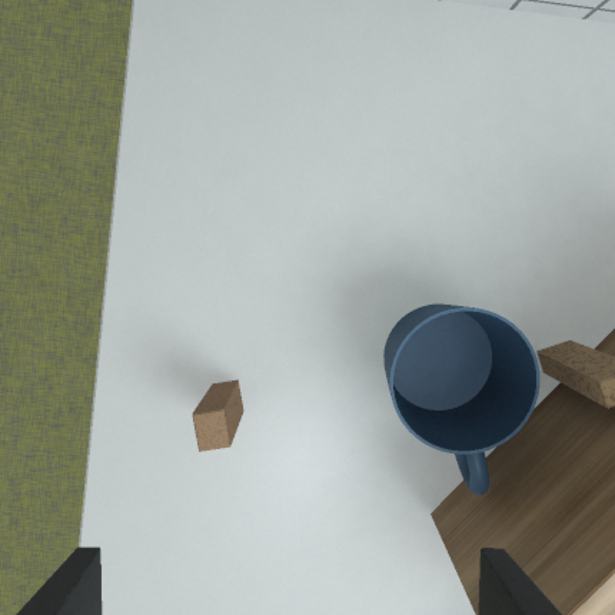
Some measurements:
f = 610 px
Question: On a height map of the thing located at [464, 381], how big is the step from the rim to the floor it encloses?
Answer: 6.1 cm.

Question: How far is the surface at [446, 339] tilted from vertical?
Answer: 90 degrees.

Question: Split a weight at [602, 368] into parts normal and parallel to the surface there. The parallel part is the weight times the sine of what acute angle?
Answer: 90 degrees.

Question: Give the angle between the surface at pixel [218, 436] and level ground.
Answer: 1 degree.

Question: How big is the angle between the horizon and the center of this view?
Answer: 84 degrees.

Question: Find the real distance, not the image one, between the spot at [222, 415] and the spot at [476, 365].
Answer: 15.9 cm.

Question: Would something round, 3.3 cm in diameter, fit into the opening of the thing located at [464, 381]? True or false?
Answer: True.

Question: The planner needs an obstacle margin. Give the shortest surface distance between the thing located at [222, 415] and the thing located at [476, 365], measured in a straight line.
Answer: 8.5 cm.

